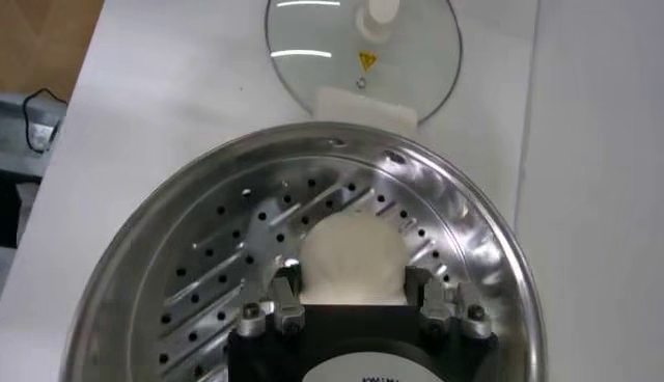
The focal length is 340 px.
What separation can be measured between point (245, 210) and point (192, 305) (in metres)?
0.083

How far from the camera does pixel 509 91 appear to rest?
0.524 metres

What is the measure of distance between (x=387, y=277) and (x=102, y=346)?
7.14 inches

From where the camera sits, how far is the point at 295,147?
0.819 feet

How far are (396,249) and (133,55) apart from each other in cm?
41.3

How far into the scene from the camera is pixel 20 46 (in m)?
1.022

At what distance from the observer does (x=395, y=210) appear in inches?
11.83

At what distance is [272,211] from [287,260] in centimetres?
4.2

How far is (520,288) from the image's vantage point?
9.21 inches

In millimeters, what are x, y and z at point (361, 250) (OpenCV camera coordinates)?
(18, 40, 232)

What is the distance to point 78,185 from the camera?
1.297 ft

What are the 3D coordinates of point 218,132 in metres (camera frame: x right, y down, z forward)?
(-0.150, -0.077, 0.433)

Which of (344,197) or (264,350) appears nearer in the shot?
(264,350)

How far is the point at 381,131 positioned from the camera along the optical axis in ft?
0.770

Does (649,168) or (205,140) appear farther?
(649,168)

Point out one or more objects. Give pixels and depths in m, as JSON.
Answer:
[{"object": "perforated tray", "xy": [223, 280], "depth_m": 0.266}, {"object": "lid", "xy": [363, 42], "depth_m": 0.486}]

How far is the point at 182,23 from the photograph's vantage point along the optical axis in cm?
44.3

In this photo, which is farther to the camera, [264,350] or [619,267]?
[619,267]
